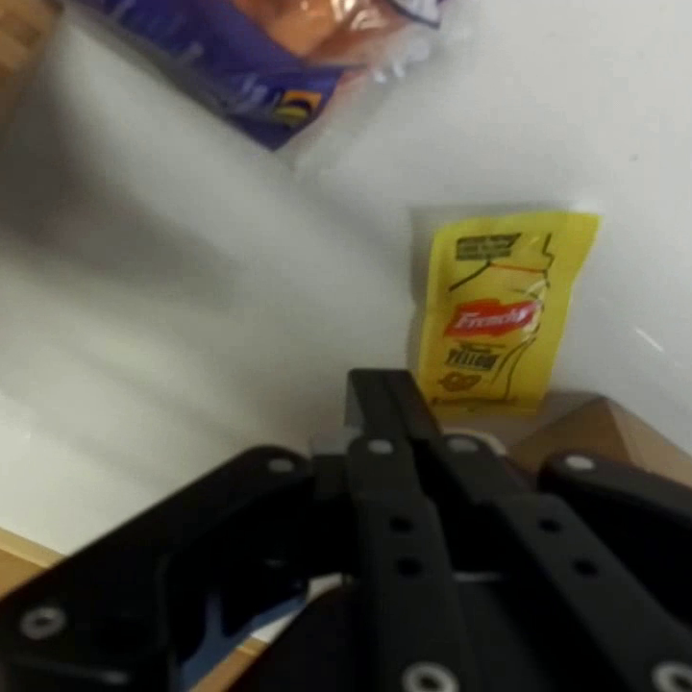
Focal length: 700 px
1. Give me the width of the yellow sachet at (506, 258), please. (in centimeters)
4.0 centimeters
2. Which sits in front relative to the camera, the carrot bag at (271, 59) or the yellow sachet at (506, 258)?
the carrot bag
